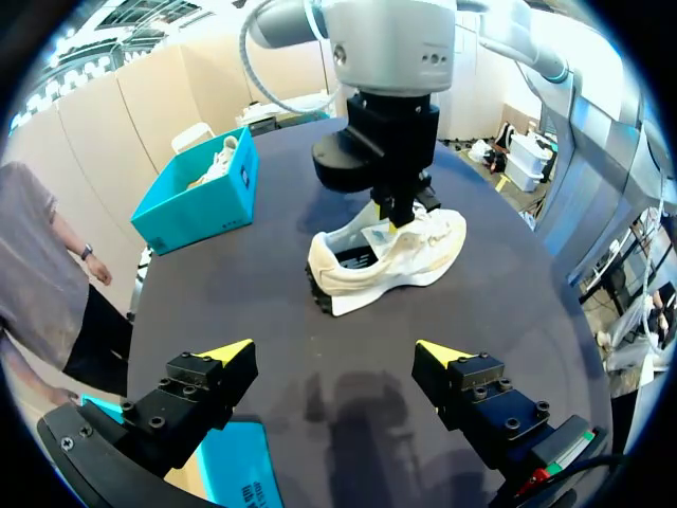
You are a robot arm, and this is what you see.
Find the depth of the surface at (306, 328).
Approx. 32.4 centimeters.
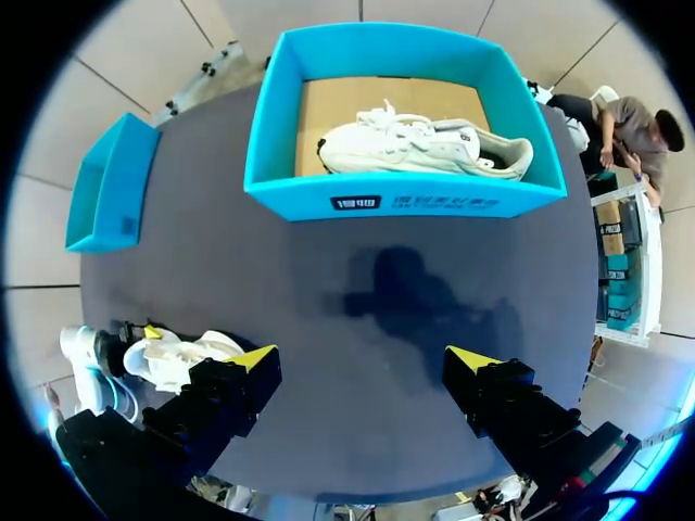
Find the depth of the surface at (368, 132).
Approx. 25.4 centimeters.
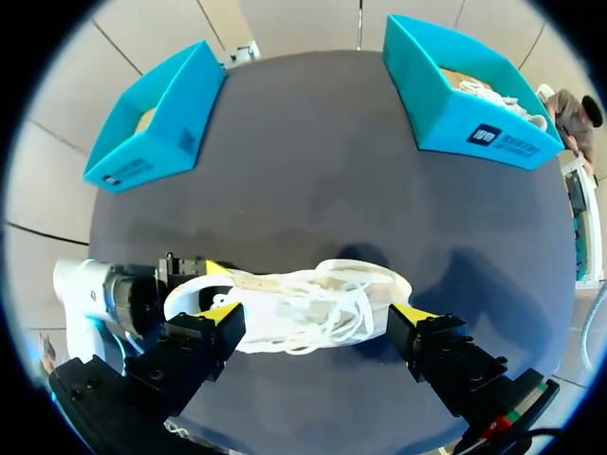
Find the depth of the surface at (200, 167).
Approx. 31.8 centimeters.
